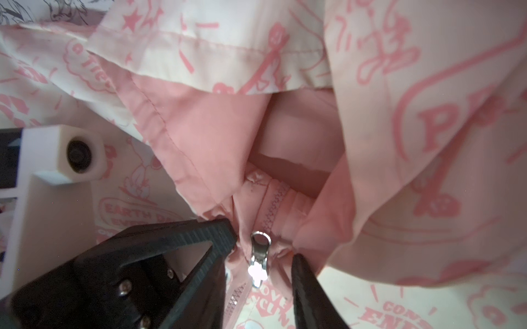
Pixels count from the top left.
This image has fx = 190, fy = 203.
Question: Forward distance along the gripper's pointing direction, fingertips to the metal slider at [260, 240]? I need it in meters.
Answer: 0.014 m

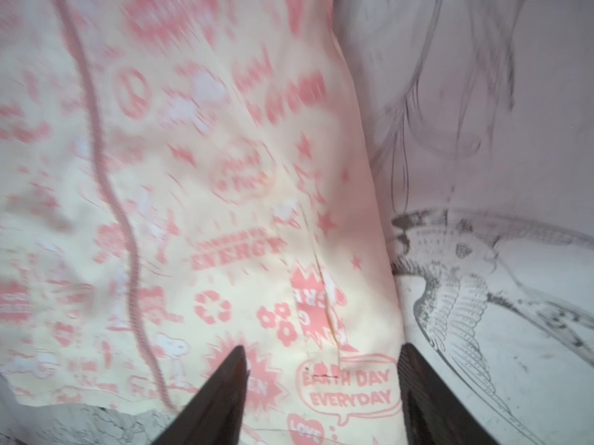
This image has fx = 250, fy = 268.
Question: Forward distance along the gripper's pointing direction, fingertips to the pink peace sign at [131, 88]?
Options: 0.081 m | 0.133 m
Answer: 0.133 m

